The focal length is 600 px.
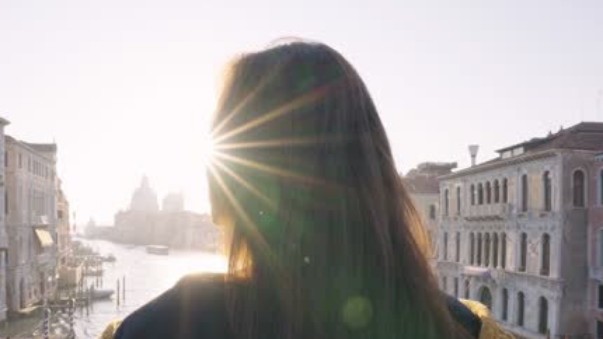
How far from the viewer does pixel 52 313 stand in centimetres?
2966

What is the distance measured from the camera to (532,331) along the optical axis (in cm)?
2126

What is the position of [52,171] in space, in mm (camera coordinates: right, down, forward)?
(-14532, 142, 34419)

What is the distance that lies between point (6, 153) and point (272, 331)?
28.0 meters

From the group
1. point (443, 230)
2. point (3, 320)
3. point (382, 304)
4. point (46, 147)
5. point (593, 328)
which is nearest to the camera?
point (382, 304)

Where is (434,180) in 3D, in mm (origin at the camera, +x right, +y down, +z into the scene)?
(7268, 622, 33192)

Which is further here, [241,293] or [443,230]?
[443,230]

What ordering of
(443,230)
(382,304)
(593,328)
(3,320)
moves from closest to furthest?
(382,304)
(593,328)
(3,320)
(443,230)

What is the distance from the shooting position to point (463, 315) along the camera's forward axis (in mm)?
849

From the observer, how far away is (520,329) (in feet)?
72.5

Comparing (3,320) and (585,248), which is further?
(3,320)

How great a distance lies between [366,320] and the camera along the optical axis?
2.47ft

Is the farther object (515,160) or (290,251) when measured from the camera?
(515,160)

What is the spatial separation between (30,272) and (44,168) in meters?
6.25

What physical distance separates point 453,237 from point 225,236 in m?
27.9

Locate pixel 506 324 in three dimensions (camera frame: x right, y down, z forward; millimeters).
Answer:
(7876, 5970, 22877)

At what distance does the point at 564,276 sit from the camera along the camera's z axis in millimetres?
19544

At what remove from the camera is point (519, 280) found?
867 inches

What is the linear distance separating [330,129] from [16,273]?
29148 millimetres

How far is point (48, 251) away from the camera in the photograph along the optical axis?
108 ft

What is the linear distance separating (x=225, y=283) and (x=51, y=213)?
35873mm

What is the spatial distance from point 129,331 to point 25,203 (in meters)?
30.5

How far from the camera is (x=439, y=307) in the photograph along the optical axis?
766 mm
